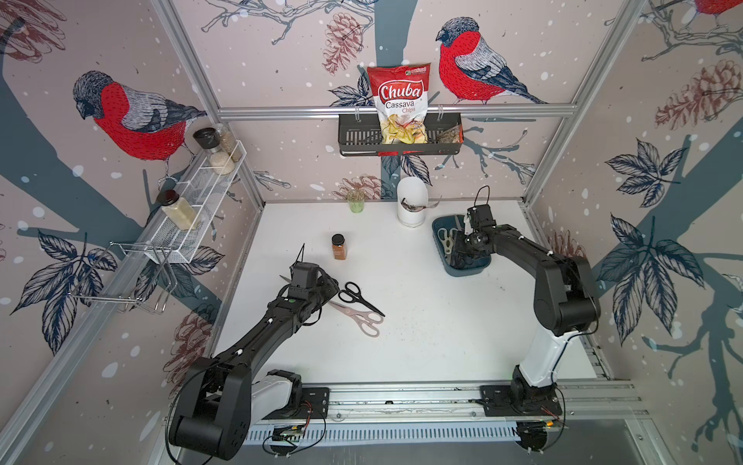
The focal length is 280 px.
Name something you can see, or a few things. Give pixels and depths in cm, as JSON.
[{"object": "white cylindrical utensil holder", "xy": [414, 190], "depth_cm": 107.1}, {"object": "glass jar behind on shelf", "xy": [234, 151], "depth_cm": 88.0}, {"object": "red pepper spice jar", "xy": [338, 239], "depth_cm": 97.6}, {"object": "green glass cup", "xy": [356, 207], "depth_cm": 114.7}, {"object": "circuit board with wires", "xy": [311, 433], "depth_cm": 71.1}, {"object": "black-lid spice jar on shelf", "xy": [220, 162], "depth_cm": 84.0}]
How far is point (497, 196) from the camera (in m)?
1.280
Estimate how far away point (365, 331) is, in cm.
87.3
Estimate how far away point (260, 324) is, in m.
0.551
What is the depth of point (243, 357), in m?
0.462
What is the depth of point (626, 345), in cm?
78.8
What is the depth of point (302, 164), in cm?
116.1
